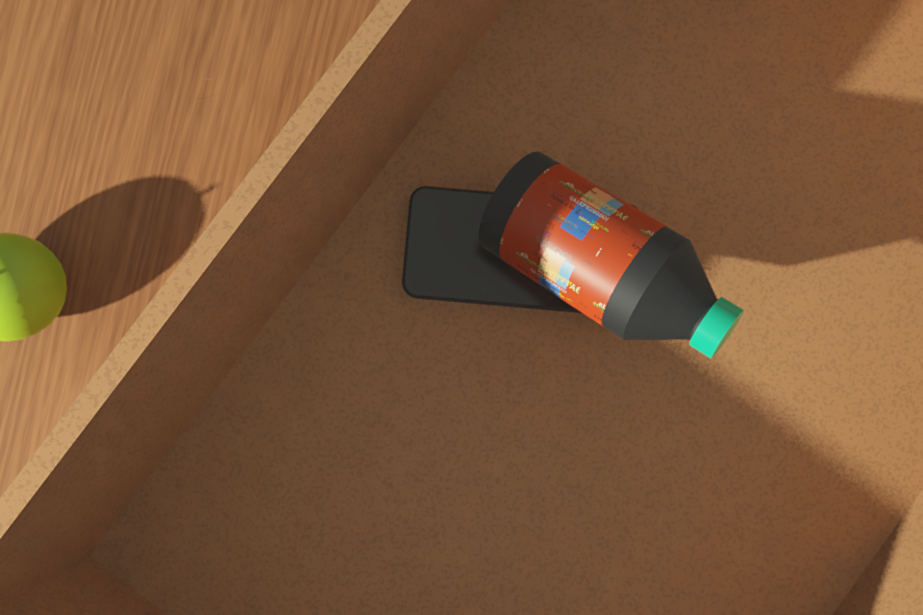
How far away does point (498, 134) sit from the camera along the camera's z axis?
52.3 centimetres

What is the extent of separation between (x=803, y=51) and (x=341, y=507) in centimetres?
39.9

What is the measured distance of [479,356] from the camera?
517 millimetres

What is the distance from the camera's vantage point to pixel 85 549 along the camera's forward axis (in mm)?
490

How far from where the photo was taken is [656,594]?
1.674ft

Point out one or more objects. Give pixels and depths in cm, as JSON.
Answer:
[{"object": "bottle", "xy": [604, 257], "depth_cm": 43.0}]

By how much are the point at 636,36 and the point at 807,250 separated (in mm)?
169

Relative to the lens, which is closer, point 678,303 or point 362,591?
point 678,303

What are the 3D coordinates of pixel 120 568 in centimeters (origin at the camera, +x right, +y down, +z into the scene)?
(-20.6, 15.8, 51.1)

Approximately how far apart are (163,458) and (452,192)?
238mm

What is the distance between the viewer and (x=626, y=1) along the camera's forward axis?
52.6 centimetres

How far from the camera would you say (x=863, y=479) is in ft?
1.684

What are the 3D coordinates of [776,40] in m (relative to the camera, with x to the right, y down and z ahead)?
(0.195, -0.165, 0.525)

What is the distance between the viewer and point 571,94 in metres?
0.524

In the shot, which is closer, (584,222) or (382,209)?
(584,222)

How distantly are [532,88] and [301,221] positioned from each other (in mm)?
179

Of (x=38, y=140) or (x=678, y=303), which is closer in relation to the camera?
(x=678, y=303)

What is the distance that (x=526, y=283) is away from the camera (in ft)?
1.675
